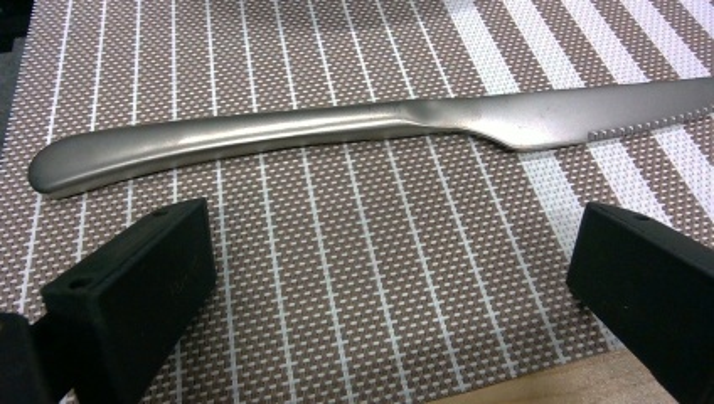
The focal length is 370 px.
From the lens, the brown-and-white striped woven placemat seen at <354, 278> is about 9.5cm away.
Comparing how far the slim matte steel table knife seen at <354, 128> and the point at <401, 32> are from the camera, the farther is the point at <401, 32>.
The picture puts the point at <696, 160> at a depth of 11.1cm.
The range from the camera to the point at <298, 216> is 10.2cm.
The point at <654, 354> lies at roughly 6.6cm from the camera.
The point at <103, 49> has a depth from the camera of 12.8cm.
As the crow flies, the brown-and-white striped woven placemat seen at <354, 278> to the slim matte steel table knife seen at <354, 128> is 4.4cm.
